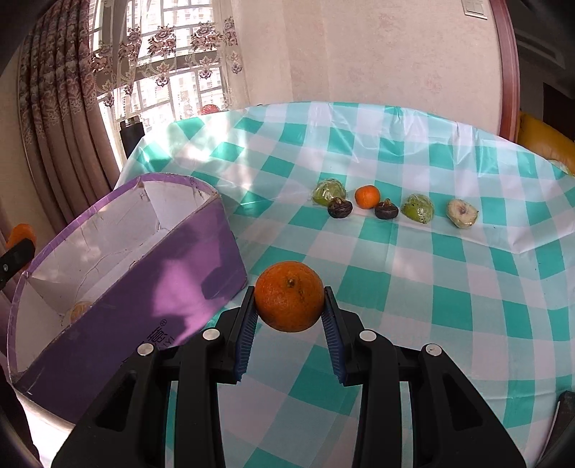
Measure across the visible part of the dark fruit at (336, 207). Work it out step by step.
Real size ≈ 3.8 cm
Endpoints: (328, 204), (350, 212)
Size in the image = √((350 − 328)² + (212 − 204)²) = 23 px
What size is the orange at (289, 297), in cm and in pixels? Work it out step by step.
Real size ≈ 3.5 cm
Endpoints: (289, 261), (289, 331)
Size in the image = 331 − 261 = 70 px
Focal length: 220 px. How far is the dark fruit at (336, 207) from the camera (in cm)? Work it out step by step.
Depth = focal length × real size / size in the image = 220 × 3.8 / 23 = 36.3 cm
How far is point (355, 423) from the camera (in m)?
0.126
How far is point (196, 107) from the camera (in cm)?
102.8
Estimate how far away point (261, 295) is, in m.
0.104
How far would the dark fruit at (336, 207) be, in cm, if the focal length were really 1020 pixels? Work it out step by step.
Depth = focal length × real size / size in the image = 1020 × 3.8 / 23 = 168.5 cm
